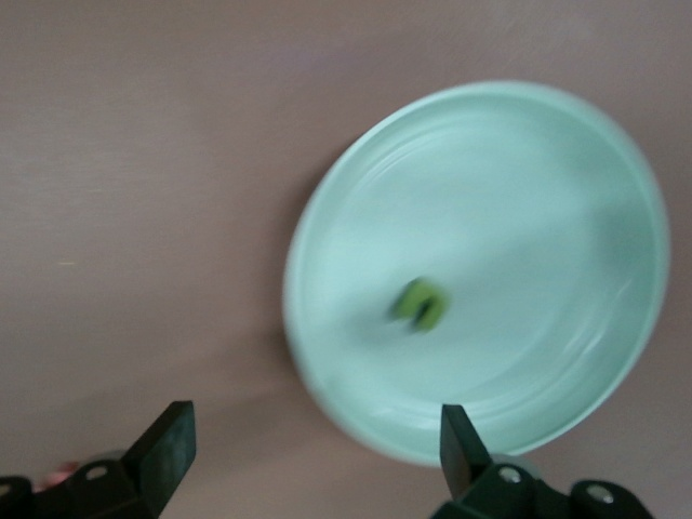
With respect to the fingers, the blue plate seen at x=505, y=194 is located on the right.
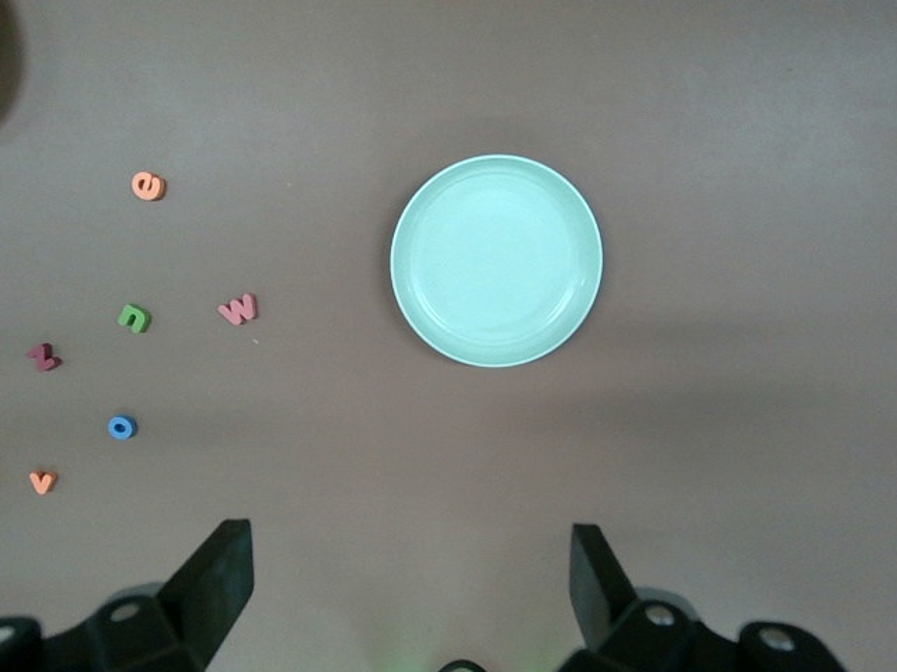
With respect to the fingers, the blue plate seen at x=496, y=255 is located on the right.
